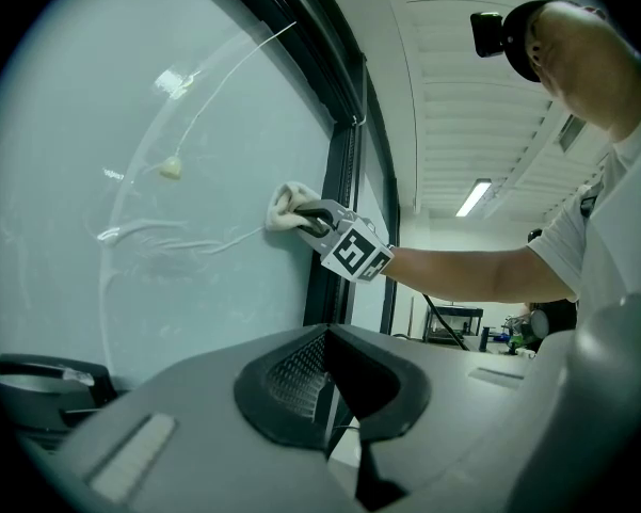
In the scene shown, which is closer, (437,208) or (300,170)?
(300,170)

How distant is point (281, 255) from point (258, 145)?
0.224m

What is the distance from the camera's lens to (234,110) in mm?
196

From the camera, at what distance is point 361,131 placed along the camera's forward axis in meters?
0.483

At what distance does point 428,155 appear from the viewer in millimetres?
1555

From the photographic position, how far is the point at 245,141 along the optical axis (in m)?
0.231

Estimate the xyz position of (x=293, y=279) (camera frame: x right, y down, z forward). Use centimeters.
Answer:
(-6.3, 5.6, 37.8)

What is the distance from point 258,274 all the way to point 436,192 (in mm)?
3081

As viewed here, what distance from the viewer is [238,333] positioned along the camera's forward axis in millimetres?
251

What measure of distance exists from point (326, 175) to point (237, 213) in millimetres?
332

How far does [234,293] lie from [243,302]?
0.026 m

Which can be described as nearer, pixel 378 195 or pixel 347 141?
pixel 347 141

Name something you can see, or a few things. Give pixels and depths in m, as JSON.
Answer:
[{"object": "cloth", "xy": [288, 204], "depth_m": 0.300}]

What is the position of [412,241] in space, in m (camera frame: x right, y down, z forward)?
(1.640, -0.258, 2.620)

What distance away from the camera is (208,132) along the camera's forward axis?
0.174 metres

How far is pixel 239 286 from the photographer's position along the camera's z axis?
254mm

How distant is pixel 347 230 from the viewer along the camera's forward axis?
0.242 metres

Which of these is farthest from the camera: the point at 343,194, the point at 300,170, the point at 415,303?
the point at 415,303
